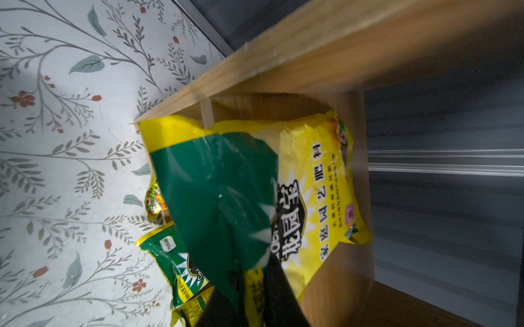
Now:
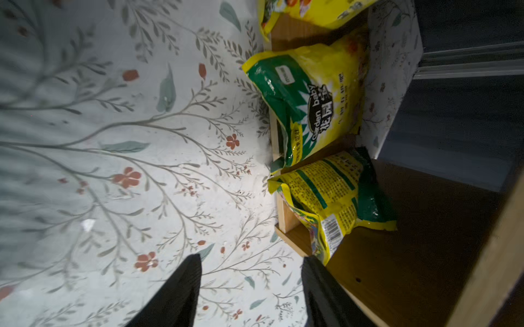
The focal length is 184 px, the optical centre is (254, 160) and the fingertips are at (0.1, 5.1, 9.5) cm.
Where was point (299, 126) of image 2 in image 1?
[180, 278]
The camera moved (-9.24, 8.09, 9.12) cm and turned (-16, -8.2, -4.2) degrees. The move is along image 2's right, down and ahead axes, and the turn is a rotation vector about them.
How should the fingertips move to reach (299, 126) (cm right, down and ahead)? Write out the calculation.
Same point in image 1: (180, 278)
Lens distortion: small
With the camera's turn undone = (180, 278) rotated by (16, 8.2, 4.2) degrees = (210, 208)
Shift in x = 210 - 299 = -89 px
Pixels from centre = 210 - 254 = -44 px
Depth = (focal length * move right - pixels from centre * move ahead) / shift = (184 * (-9.24) - (-44) * 9.12) / (-89) = (-1700.16 - (-401.28)) / (-89) = -1298.88 / (-89) = 14.6 cm
Right of the camera = (x - centre x) * depth / focal length = (299 - 254) * 14.6 / 184 = 3.6 cm
Down from the camera = (y - centre y) * depth / focal length = (126 - 160) * 14.6 / 184 = -2.7 cm
Offset = (right, down, depth) - fingertips = (3.6, -2.7, 14.6) - (0.1, 5.1, 9.5) = (3.5, -7.8, 5.1) cm
Between the fingers? no
